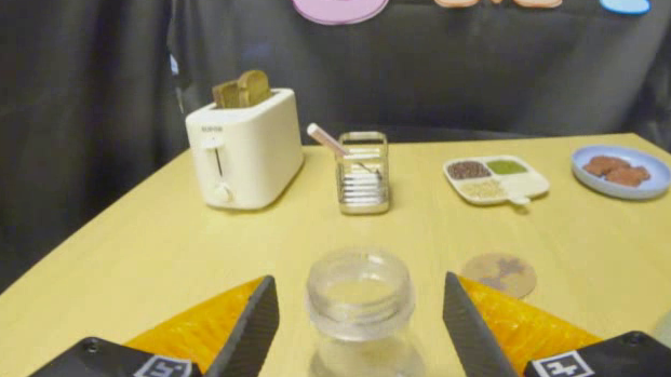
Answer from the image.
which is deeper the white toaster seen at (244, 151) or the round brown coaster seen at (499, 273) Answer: The white toaster.
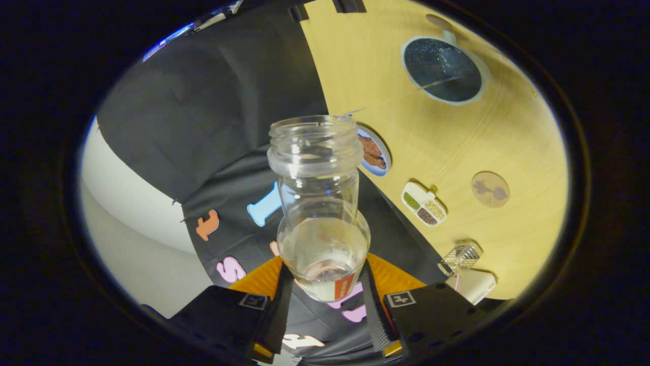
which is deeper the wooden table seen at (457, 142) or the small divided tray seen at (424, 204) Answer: The small divided tray.
